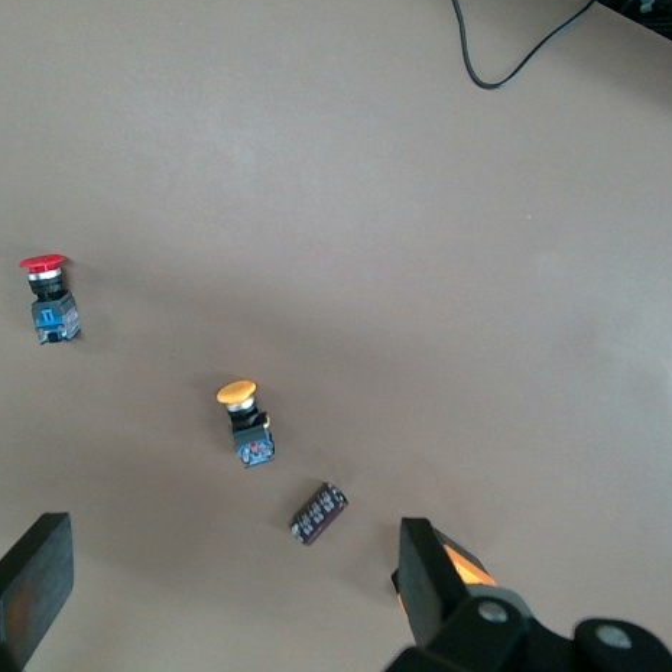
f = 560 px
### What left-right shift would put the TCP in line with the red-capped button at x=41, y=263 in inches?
7.8 in left.

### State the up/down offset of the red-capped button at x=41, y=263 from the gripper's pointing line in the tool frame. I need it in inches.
3.0 in up.

